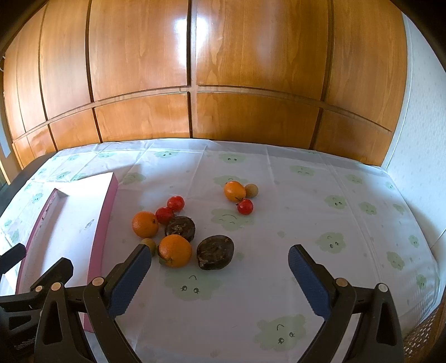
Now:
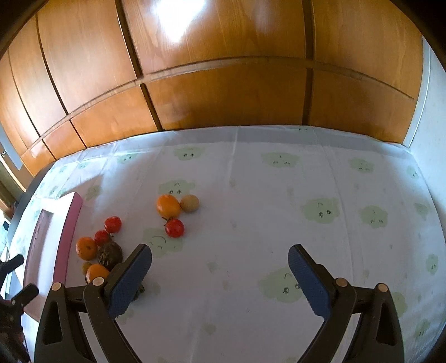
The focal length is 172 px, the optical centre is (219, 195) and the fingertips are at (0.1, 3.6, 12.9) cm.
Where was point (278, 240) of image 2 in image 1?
[317, 218]
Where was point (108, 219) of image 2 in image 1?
[173, 197]
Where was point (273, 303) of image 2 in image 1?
[327, 254]
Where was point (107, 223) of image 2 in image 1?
[172, 201]
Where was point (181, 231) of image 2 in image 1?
[252, 209]
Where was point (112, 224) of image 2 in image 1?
[178, 202]
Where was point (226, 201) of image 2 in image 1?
[276, 193]
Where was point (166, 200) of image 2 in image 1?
[235, 185]
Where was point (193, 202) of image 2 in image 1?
[255, 189]
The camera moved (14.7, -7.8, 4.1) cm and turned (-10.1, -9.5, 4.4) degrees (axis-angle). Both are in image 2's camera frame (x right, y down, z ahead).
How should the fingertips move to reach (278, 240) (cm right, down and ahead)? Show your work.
In image 1: (317, 218)
Lens distortion: too large to triangulate
Depth by eye ≈ 20.3 cm
Right of the camera ≈ 7.4 cm
Down from the camera ≈ 5.7 cm
From the fingertips = (right, down, depth) - fingertips = (7.4, 5.7, 20.3) - (0.1, 3.6, 12.9) = (7.3, 2.1, 7.4) cm
Between the fingers? no
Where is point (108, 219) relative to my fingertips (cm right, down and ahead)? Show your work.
In image 1: (173, 197)
Lens distortion: too large to triangulate
Depth by eye ≈ 23.1 cm
Right of the camera ≈ -17.8 cm
Down from the camera ≈ 3.9 cm
From the fingertips = (right, down, depth) - fingertips = (-17.8, 3.9, 23.1) - (0.1, 3.6, 12.9) = (-17.9, 0.3, 10.2) cm
Between the fingers? no
